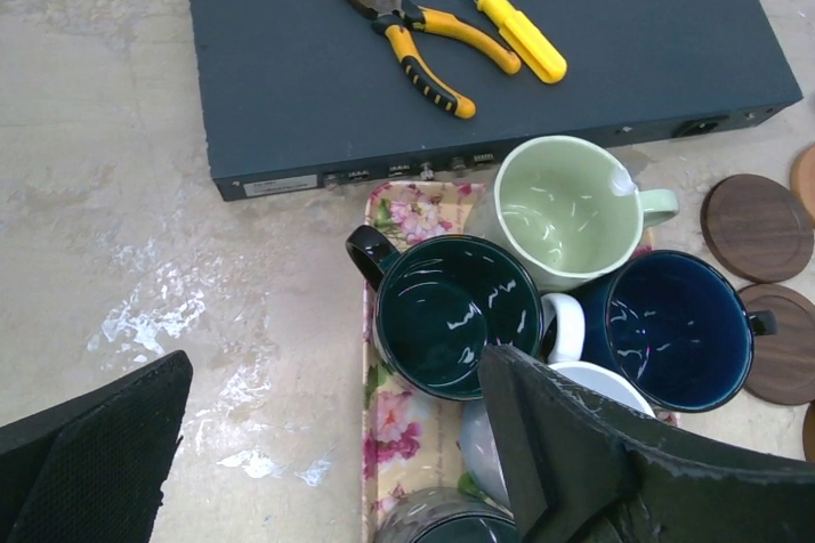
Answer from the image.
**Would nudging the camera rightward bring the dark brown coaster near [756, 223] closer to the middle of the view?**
yes

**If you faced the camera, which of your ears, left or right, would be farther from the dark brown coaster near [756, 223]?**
right

